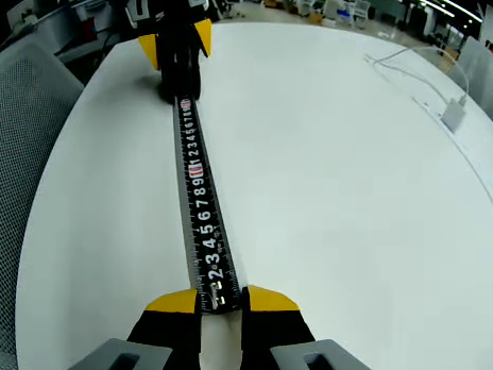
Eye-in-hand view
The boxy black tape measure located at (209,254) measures 0.026 m across.
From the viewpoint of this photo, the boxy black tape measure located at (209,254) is 0.133 m away.
